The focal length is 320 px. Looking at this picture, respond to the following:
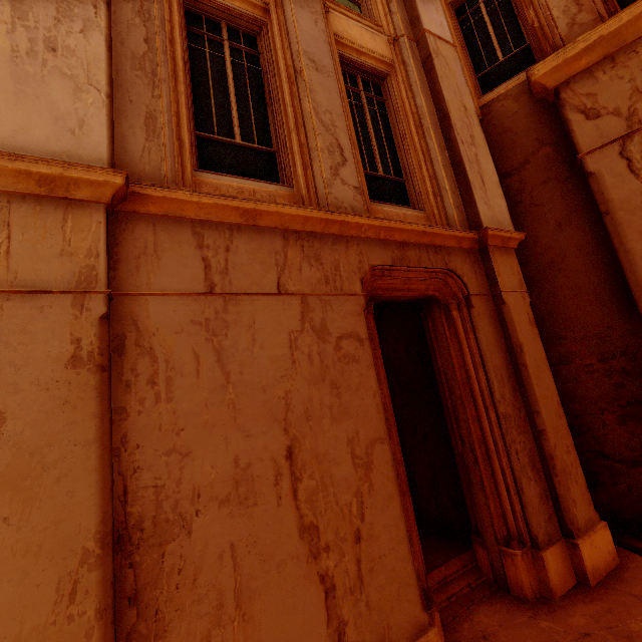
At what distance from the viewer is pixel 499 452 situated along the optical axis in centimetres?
413

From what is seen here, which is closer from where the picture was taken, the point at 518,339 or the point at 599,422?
the point at 518,339

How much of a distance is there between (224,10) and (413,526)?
6.70 m

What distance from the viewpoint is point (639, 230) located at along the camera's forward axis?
476 cm

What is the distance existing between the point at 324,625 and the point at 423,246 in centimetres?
411

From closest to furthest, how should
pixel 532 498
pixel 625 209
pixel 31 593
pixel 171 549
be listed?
pixel 31 593 → pixel 171 549 → pixel 532 498 → pixel 625 209

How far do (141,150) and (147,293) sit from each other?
1370 mm

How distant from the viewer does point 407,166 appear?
5.23 metres

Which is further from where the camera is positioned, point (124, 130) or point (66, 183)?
point (124, 130)

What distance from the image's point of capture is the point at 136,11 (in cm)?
328

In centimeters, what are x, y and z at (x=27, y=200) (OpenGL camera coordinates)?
(-207, 85, -226)

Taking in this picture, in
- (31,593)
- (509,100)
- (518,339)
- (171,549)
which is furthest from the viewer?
(509,100)

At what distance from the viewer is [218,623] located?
225 cm

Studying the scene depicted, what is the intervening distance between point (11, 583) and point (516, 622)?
4525 millimetres

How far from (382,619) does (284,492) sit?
1419 millimetres

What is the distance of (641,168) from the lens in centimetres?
480

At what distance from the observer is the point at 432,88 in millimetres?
5461

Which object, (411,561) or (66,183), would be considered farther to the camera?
(411,561)

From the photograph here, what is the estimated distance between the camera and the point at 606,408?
16.7ft

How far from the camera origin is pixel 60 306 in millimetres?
2186

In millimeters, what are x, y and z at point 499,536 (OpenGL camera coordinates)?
(2221, -2684, -4004)

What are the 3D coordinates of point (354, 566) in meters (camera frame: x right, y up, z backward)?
(0.29, -2.12, -2.78)

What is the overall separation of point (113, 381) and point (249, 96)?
3.91 m
